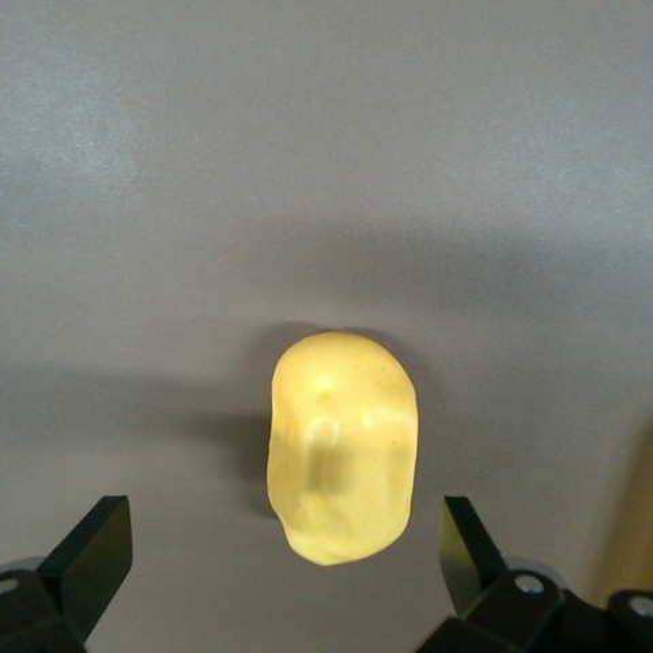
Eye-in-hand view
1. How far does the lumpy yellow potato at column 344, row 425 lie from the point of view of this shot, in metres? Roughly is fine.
0.17 metres
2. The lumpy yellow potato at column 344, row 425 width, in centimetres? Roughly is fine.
5 centimetres
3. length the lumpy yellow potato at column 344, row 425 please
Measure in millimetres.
80 millimetres
